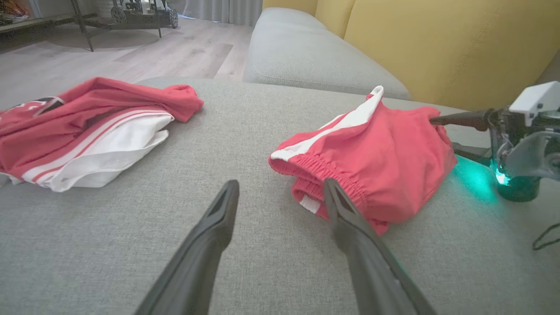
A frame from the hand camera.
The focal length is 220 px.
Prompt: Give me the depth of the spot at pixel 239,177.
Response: 9.2 inches

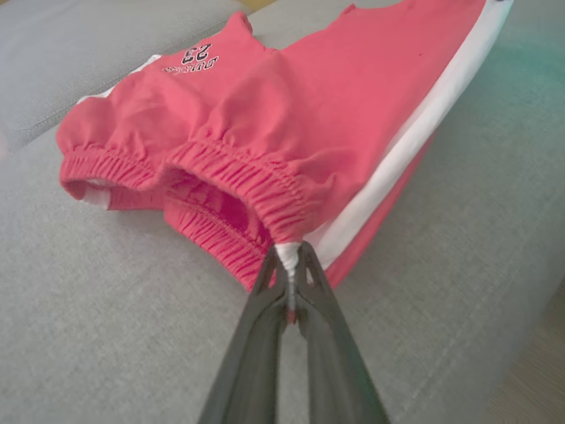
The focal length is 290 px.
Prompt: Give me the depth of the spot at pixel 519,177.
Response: 7.4 inches

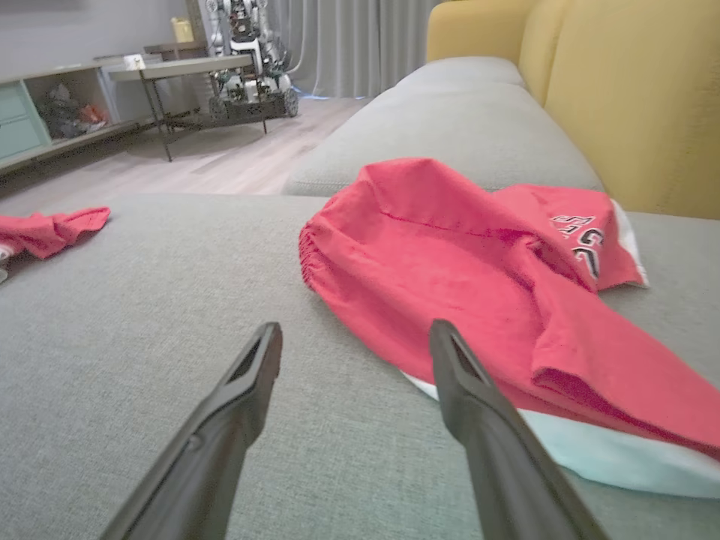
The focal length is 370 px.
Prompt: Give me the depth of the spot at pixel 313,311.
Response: 10.5 inches

